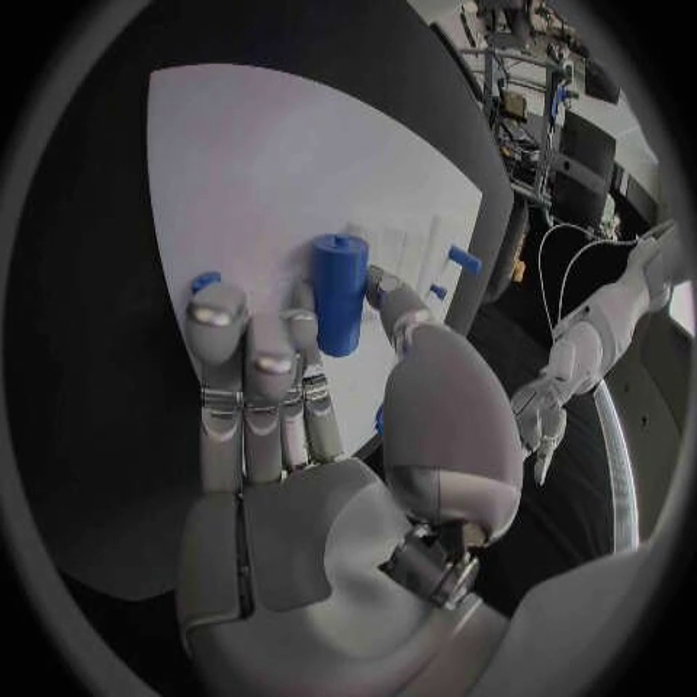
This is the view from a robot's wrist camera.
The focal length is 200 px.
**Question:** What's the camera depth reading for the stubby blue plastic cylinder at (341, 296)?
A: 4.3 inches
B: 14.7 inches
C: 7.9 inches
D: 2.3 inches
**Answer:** A

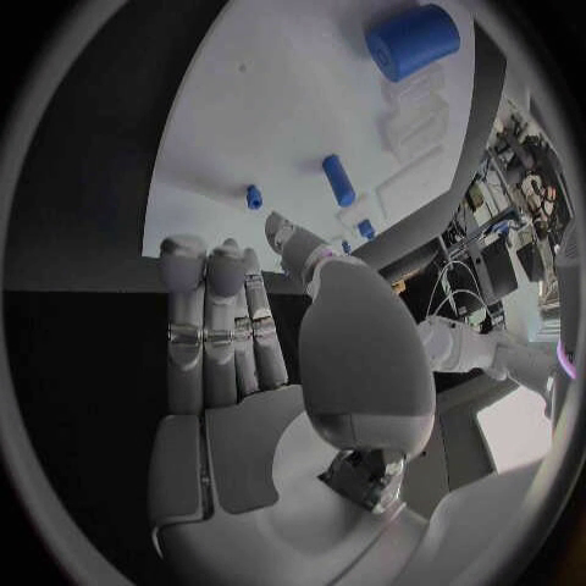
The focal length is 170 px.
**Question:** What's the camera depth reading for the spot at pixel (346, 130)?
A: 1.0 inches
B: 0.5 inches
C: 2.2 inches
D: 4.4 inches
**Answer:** D

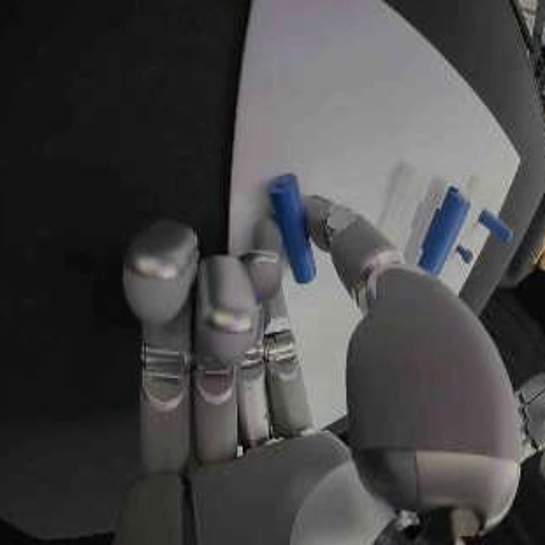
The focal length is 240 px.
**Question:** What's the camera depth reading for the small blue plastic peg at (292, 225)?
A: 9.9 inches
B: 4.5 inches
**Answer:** B

